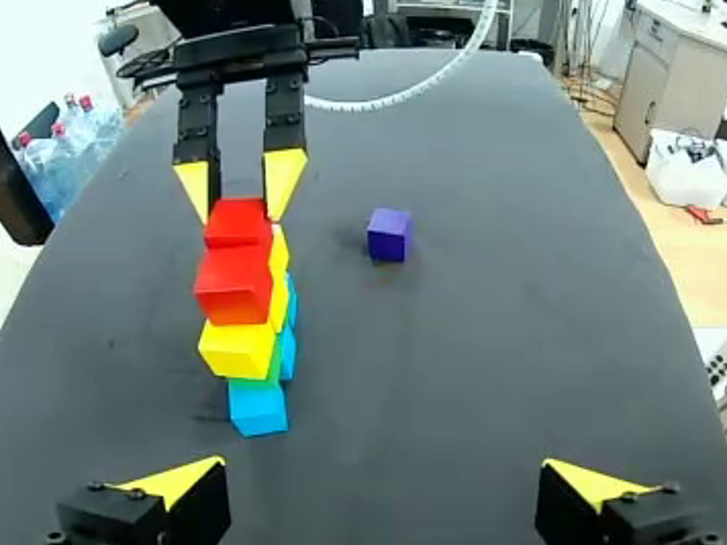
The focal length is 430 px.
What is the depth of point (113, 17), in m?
1.847
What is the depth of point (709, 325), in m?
1.189
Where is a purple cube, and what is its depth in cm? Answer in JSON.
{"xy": [391, 227], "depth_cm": 33.9}
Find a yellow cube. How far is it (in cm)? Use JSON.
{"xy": [235, 350], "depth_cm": 20.6}
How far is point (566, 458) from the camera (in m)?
0.249
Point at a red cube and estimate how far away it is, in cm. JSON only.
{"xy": [231, 288], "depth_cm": 19.2}
